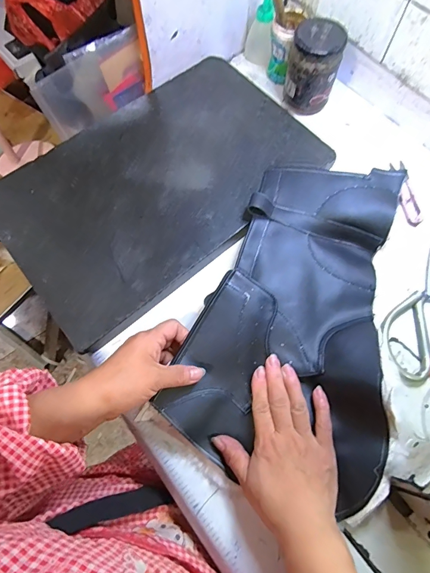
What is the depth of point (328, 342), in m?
0.367
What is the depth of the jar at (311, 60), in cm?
48.8
